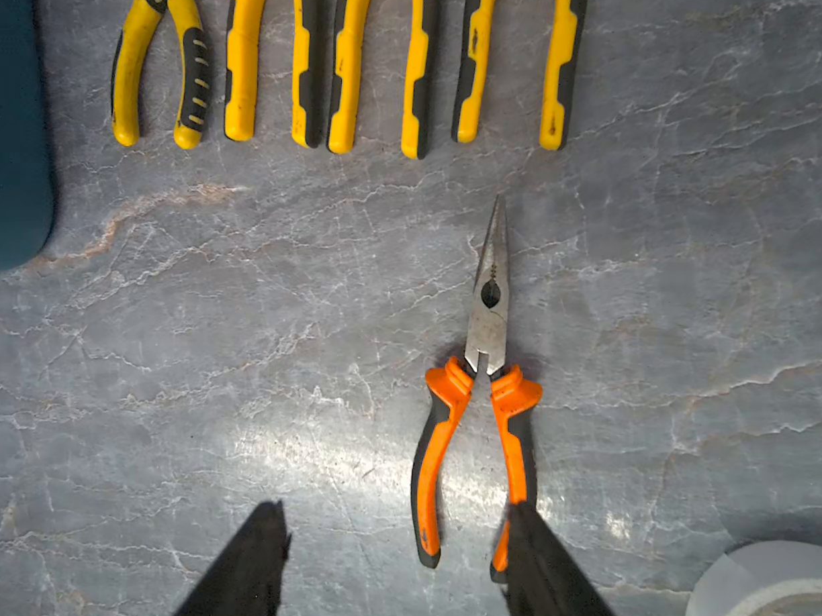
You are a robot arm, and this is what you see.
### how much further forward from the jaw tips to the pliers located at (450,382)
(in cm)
That'd be 10.4 cm.

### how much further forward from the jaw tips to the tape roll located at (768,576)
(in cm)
That'd be 4.9 cm.

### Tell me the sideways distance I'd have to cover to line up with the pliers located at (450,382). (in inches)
Just about 1.1 in to the right.

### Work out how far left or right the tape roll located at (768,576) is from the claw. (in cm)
Should be 14.9 cm to the right.

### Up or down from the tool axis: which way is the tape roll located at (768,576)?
You'd move down.

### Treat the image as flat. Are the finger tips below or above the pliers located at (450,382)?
In the image, the finger tips are below the pliers located at (450,382).

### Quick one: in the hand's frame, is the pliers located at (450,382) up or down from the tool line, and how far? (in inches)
It's 1.8 in down in the gripper's frame.

